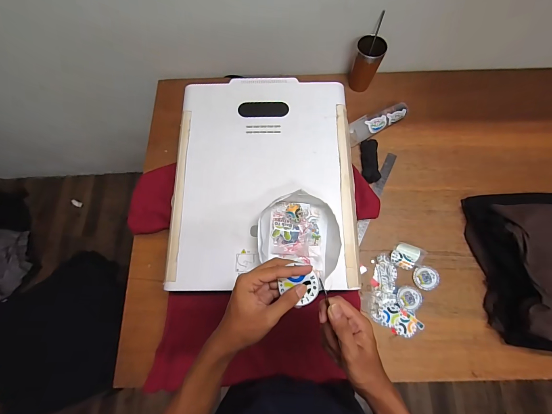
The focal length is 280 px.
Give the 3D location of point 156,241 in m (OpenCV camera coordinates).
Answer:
(-0.326, 0.094, 0.754)

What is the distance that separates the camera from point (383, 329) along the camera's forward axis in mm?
680

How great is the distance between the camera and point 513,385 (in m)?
1.303

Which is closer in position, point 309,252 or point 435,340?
point 309,252

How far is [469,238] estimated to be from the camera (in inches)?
29.18

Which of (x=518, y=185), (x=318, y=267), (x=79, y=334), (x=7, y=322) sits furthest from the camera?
(x=79, y=334)

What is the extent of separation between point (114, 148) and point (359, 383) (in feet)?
5.807

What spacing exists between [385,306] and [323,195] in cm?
33.0

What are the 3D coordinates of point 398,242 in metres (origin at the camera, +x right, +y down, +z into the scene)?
(0.331, 0.096, 0.745)

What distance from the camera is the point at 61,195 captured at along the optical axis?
66.99 inches

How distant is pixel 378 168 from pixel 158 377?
0.773 m

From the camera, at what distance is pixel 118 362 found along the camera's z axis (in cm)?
65.7

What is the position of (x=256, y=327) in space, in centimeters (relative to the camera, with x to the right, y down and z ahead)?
(-2.4, 15.2, 34.8)

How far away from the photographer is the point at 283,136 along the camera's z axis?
652mm

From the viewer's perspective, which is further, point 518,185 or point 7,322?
point 7,322

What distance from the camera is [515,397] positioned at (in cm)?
129.9

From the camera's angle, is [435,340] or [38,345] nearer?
[435,340]

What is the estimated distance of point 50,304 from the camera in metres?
1.267

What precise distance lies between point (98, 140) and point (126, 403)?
1.392 metres

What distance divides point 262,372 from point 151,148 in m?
0.700

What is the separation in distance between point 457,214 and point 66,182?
6.737 feet

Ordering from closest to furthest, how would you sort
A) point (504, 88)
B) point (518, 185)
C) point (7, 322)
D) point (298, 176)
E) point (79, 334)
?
point (298, 176), point (518, 185), point (504, 88), point (7, 322), point (79, 334)

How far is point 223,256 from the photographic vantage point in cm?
57.3
